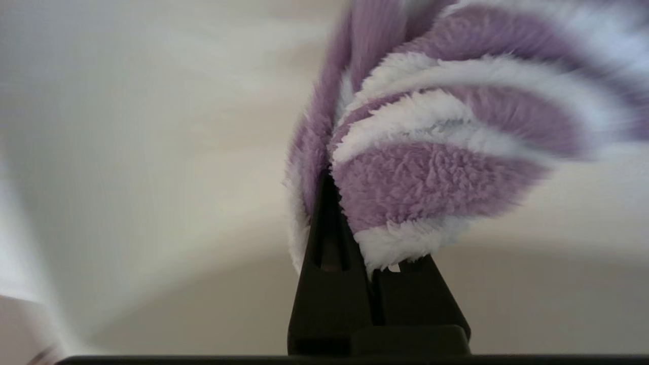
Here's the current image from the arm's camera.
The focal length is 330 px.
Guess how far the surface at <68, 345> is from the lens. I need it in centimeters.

19.4 cm

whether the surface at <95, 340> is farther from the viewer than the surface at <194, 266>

no

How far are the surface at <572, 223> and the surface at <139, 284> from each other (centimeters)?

28.7 cm

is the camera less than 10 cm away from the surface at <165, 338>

no

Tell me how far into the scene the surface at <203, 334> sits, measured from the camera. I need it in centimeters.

20.4 cm

